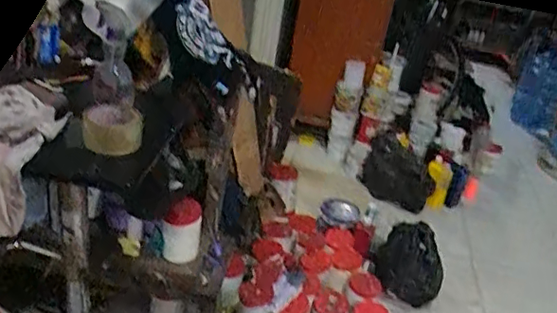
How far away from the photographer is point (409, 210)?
7.425 ft

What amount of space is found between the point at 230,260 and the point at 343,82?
3.626 ft

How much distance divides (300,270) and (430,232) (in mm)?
468

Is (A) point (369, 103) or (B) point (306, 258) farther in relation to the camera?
(A) point (369, 103)

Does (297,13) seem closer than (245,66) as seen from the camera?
No

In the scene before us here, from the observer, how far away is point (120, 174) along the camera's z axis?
140.9 centimetres

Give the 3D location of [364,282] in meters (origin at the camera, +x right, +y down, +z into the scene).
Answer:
(0.271, 0.396, 1.700)

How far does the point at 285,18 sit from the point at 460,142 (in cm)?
105.2

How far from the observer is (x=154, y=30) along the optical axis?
1284 millimetres

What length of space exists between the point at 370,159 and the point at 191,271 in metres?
1.176

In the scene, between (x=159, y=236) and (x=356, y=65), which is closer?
(x=159, y=236)

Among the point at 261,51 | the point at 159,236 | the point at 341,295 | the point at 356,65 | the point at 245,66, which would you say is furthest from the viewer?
the point at 261,51

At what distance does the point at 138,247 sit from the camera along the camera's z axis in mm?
1484

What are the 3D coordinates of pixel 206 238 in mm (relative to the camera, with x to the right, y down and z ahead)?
(-203, 229, 1508)

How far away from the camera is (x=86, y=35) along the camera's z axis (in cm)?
121.1

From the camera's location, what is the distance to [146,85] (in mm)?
1329

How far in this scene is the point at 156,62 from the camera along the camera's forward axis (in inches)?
51.19

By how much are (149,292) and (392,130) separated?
1.305m

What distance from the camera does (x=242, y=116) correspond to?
162.4cm

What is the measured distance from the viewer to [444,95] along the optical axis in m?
2.692

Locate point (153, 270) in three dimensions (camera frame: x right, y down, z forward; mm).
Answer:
(-344, 315, 1488)

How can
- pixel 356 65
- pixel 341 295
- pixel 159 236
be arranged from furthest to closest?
pixel 356 65, pixel 341 295, pixel 159 236

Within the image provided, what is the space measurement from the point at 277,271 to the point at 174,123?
0.559 m
